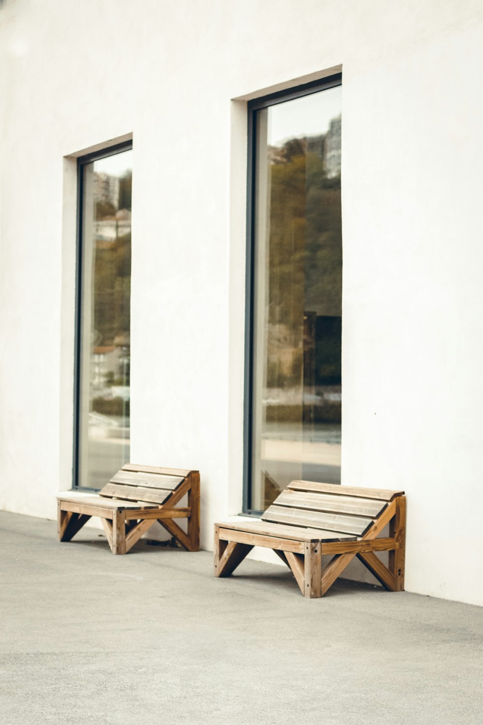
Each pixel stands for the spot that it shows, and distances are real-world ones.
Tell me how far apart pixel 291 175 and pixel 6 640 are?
5.72 m

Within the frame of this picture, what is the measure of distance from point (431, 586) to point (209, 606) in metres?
1.55

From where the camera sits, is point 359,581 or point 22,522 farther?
point 22,522

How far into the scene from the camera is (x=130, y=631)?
8.24 m

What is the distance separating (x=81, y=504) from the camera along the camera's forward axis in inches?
512

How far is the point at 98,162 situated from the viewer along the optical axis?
54.1 feet

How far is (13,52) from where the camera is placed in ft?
59.8

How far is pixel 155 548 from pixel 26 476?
4596 millimetres

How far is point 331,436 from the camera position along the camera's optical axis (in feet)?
39.0

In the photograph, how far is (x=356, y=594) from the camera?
10104 mm

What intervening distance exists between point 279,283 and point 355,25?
2.40 m

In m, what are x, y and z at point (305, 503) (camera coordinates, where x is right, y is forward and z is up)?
(0.44, 10.91, -0.96)

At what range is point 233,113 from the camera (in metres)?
12.9

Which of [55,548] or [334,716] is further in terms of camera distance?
[55,548]

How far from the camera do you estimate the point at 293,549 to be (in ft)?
31.8

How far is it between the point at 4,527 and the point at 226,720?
9978 millimetres

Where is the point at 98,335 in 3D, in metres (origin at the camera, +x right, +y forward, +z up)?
(-1.47, 16.46, 0.28)

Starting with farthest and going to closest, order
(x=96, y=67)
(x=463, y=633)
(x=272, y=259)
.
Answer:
1. (x=96, y=67)
2. (x=272, y=259)
3. (x=463, y=633)

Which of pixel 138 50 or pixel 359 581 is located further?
pixel 138 50

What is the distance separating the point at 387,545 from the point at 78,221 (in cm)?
770

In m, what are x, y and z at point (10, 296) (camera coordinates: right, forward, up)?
(-2.61, 18.09, 0.75)

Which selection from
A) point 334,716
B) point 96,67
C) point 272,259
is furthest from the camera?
point 96,67

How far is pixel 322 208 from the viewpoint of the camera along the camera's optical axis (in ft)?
39.8
